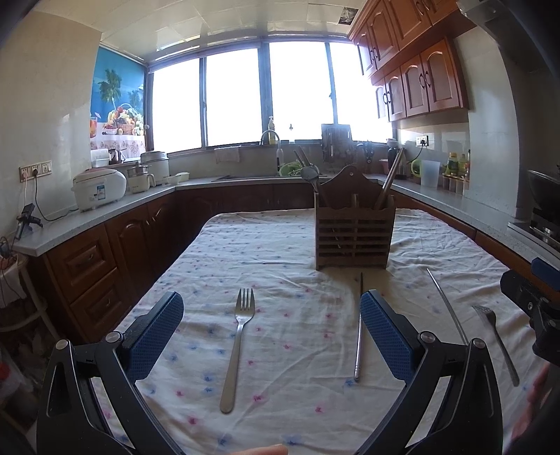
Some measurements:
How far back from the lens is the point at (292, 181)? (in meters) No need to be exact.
Approximately 1.4m.
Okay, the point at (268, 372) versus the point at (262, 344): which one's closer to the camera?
I'd say the point at (268, 372).
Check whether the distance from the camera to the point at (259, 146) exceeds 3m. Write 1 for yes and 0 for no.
0
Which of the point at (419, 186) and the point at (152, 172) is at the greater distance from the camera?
The point at (152, 172) is more distant.
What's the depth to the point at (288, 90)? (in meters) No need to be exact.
I'd say 1.8m.
